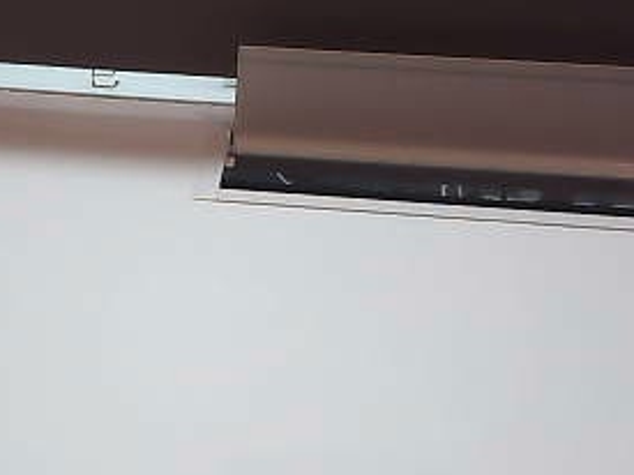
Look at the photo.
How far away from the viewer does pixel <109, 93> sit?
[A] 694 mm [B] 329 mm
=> A
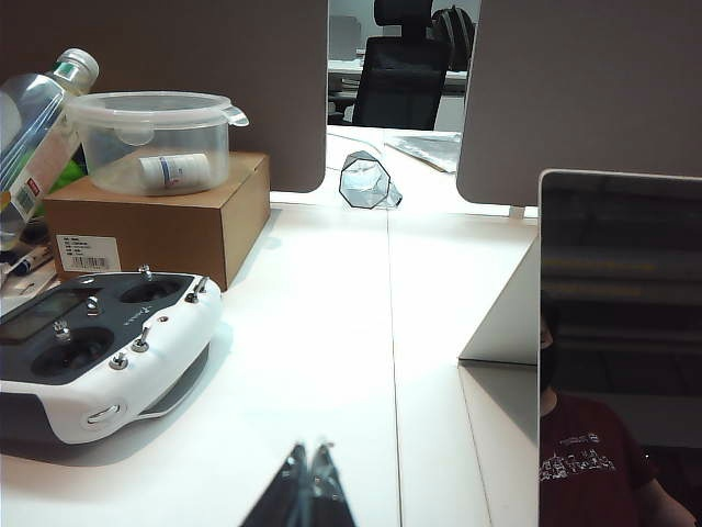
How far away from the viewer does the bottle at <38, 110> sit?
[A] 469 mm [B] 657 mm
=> A
